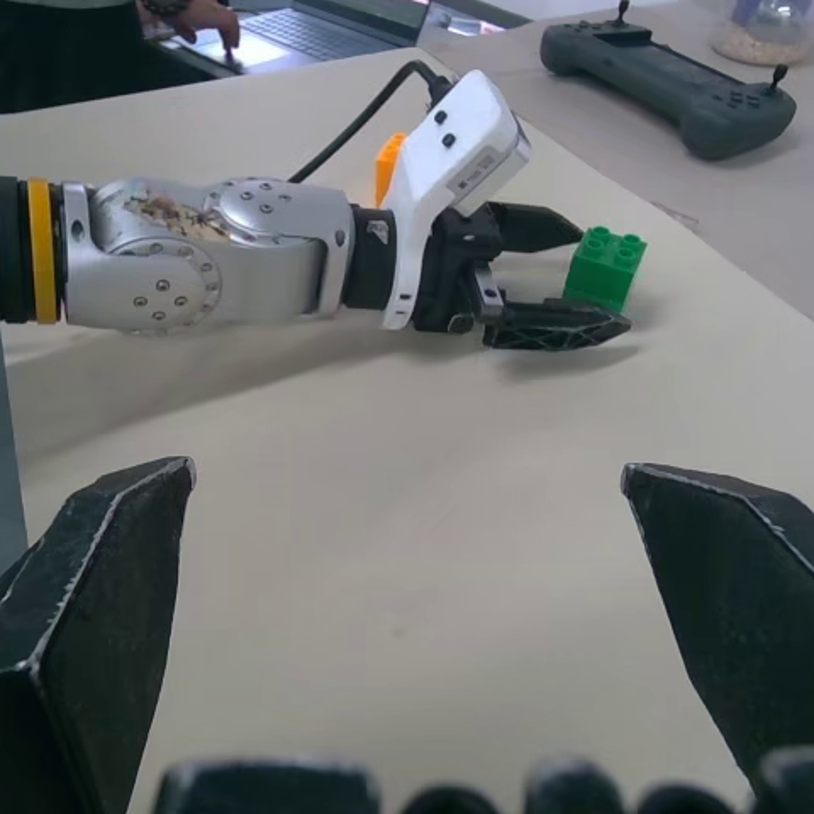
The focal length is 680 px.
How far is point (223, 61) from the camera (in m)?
0.949
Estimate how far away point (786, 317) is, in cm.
34.9
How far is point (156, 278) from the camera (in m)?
0.266
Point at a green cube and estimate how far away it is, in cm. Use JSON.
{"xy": [604, 265], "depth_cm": 32.6}
